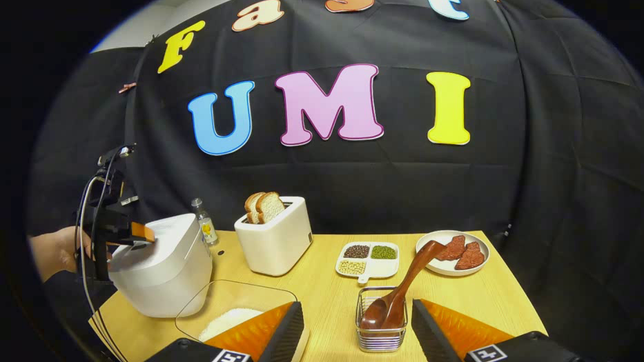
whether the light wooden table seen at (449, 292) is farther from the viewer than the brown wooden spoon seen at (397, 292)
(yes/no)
yes
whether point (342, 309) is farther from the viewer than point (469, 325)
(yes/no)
yes
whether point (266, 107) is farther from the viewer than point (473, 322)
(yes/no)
yes
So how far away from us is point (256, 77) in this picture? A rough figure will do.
73 cm
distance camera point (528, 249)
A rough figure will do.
57 cm
